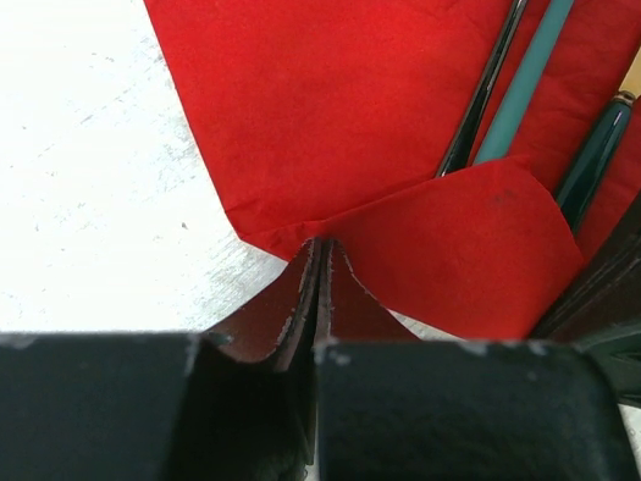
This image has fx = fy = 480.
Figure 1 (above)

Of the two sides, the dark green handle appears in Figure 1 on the right.
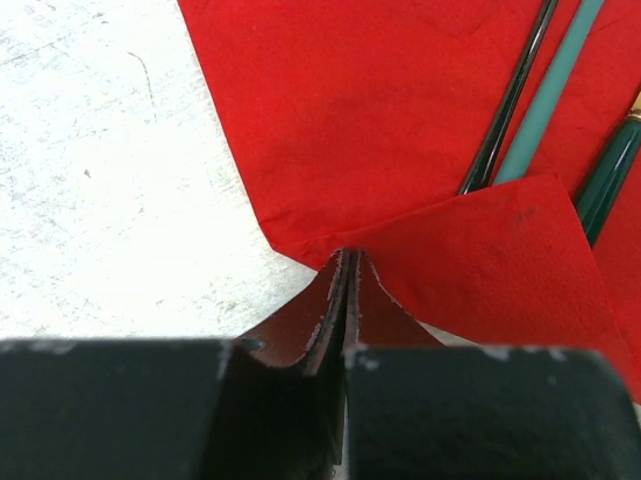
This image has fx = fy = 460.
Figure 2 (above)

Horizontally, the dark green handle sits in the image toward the right.
